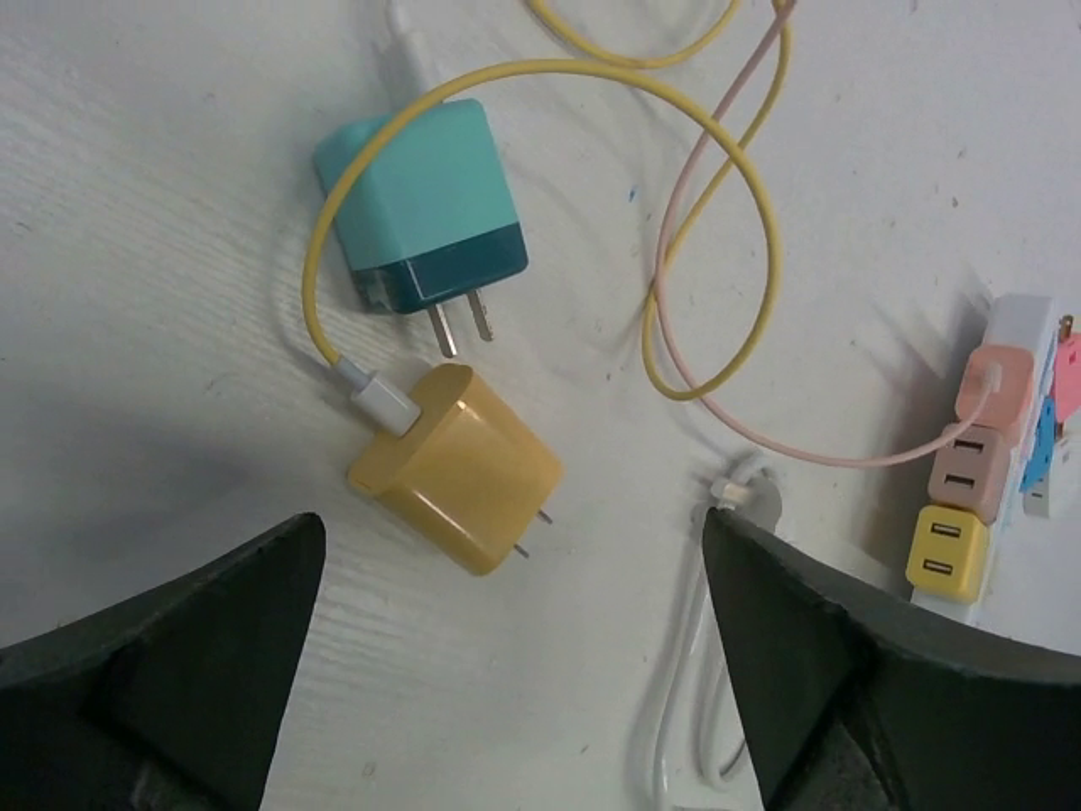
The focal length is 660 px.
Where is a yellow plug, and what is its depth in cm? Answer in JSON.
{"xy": [456, 468], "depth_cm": 16.8}
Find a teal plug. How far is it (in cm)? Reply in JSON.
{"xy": [423, 212], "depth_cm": 15.5}
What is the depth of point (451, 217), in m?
0.160
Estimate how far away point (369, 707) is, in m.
0.189
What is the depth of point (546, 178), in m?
0.205
